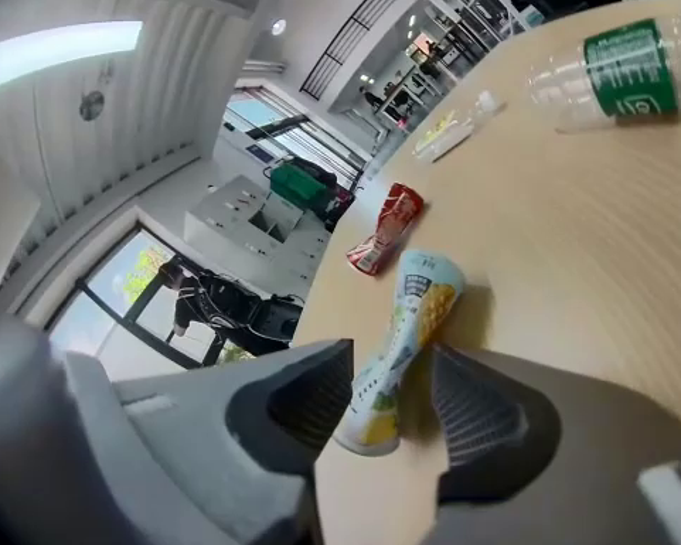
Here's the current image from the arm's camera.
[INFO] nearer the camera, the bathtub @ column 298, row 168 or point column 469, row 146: Not in view
[INFO] point column 390, row 302 depth (from camera): 0.25 m
[INFO] real distance the crushed can @ column 404, row 334 to point column 521, row 171: 0.18 m
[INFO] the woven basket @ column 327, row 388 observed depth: No woven basket visible
